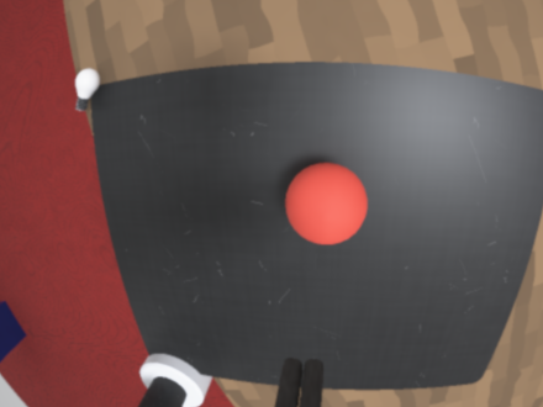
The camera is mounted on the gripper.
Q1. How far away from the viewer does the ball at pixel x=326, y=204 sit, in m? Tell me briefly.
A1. Approximately 0.188 m.

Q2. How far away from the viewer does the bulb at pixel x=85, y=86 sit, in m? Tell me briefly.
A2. Approximately 0.233 m.

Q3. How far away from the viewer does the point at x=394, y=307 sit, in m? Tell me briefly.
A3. Approximately 0.264 m.

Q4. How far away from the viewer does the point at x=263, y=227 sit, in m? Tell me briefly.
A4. Approximately 0.263 m.

